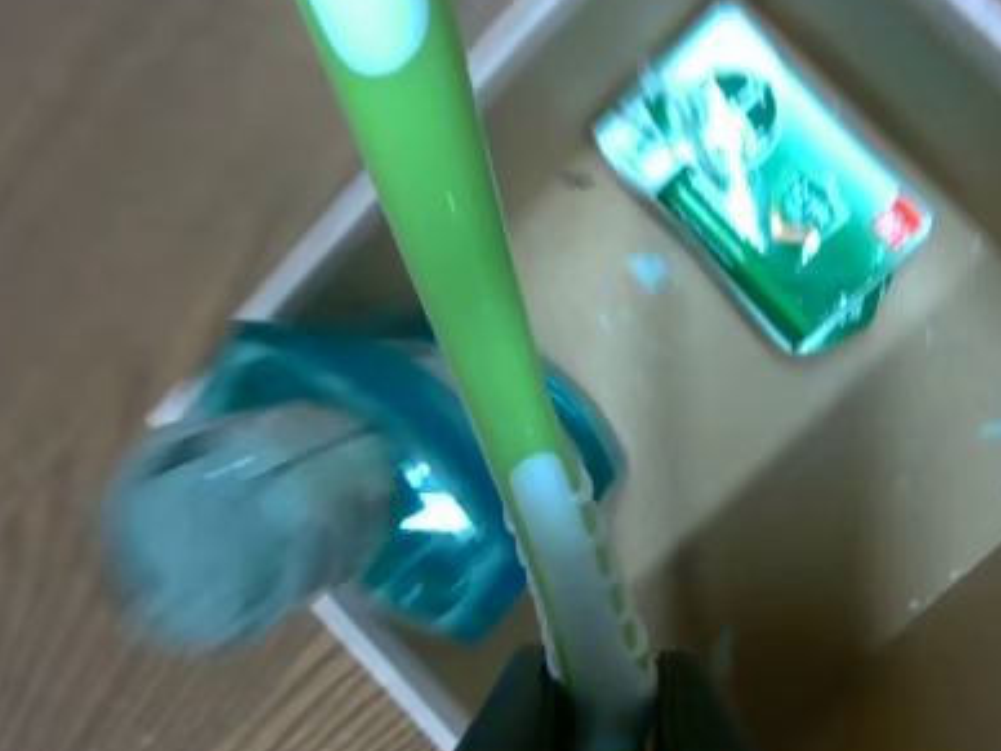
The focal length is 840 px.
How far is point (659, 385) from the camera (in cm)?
27.4
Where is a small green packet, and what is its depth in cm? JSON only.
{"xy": [726, 140], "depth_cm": 23.6}
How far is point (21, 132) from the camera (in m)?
0.31
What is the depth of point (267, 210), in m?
0.30
